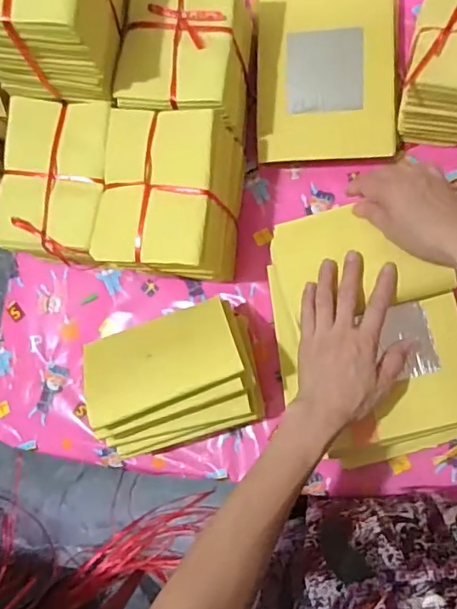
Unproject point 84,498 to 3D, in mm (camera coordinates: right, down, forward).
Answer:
(-372, 505, 1454)

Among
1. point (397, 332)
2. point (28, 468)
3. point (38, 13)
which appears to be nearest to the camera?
point (38, 13)

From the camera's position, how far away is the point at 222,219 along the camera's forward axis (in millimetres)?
615

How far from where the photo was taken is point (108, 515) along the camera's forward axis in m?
1.425

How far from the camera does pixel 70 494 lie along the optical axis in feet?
4.791

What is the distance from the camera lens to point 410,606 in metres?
0.309

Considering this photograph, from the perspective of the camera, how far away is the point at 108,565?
4.516 ft

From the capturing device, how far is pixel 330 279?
53.7cm

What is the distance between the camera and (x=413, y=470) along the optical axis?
0.605 meters

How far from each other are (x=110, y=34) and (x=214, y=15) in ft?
0.359

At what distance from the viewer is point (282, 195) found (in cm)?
68.9

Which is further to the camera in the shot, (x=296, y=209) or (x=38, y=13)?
(x=296, y=209)

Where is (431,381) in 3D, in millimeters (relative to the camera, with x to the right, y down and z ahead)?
(202, 77, 535)

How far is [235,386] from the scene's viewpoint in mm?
566

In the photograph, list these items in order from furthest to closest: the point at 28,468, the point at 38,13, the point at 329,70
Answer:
the point at 28,468, the point at 329,70, the point at 38,13

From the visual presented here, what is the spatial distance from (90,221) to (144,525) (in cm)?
107.9

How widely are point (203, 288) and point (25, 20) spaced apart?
33.3 centimetres

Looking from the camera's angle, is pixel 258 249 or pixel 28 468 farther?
pixel 28 468

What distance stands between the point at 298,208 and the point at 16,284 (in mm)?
375

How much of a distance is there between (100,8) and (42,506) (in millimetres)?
1284

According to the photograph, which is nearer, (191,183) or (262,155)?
(191,183)

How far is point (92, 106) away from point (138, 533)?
1.156 m

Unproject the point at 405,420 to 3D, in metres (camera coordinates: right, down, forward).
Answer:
(0.175, 0.114, 0.532)
